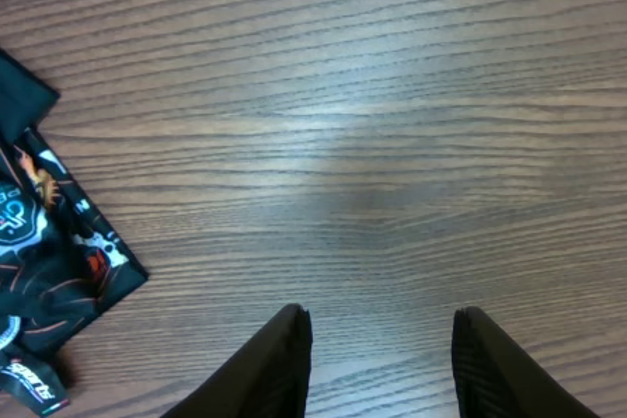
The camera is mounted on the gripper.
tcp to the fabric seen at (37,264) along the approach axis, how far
About 5.4 in along the axis.

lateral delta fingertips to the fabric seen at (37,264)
7.7 in to the left or so.

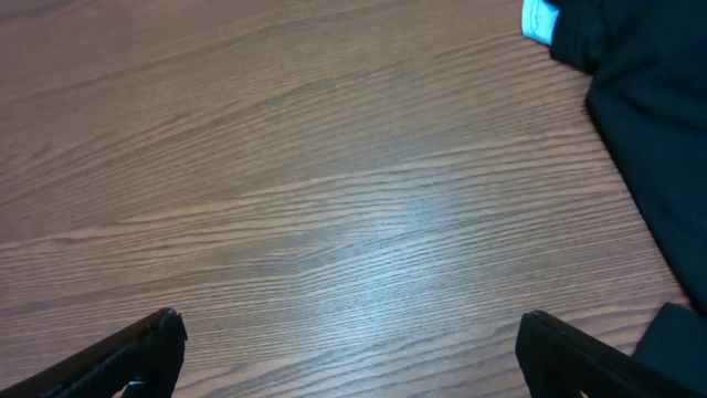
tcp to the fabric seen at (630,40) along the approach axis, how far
About 10.3 in along the axis.

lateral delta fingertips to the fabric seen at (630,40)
9.3 in to the right or so.

